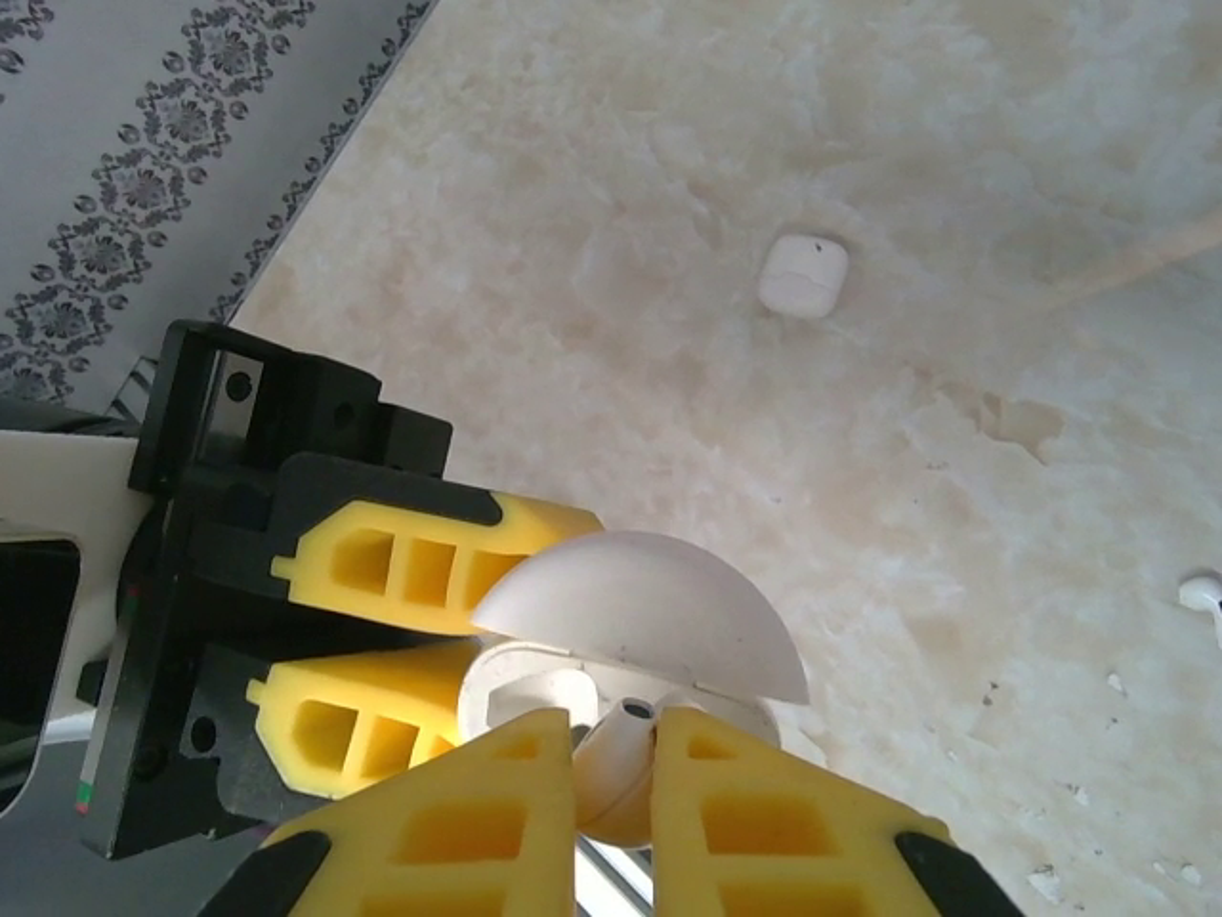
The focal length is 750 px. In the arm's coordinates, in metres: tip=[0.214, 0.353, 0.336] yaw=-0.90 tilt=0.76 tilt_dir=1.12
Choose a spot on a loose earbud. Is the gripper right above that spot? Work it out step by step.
Loose earbud: at (1200, 593)
Spot straight below the gripper: (849, 659)
Gap right in the image ≈ 0.156 m
Gap up in the image ≈ 0.029 m
Image right, in the arm's axes = (cos(yaw), sin(yaw)) = (cos(-0.90), sin(-0.90)) = (0.622, -0.783)
Image up, in the arm's axes = (-sin(yaw), cos(yaw)) = (0.783, 0.622)
Move = gap right × image right + gap up × image up = 0.156 × (0.622, -0.783) + 0.029 × (0.783, 0.622) = (0.120, -0.104) m
New position = tip + move = (0.214, 0.353) + (0.120, -0.104) = (0.334, 0.249) m
Length of the move = √(0.120² + (-0.104)²) = 0.159 m
Lined up (within 0.02 m)? 0.159 ≥ 0.02, so no
